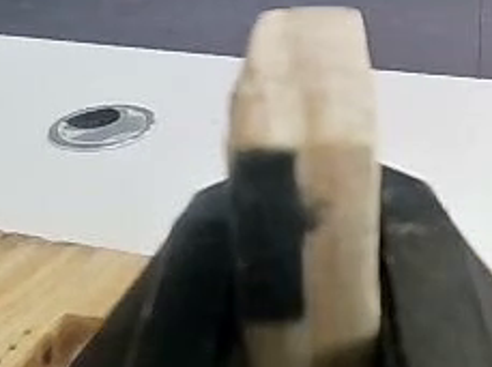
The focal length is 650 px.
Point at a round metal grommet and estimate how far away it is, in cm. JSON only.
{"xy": [97, 127], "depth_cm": 36.8}
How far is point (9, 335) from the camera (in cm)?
18.5
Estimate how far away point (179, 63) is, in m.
0.442
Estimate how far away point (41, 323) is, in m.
0.189
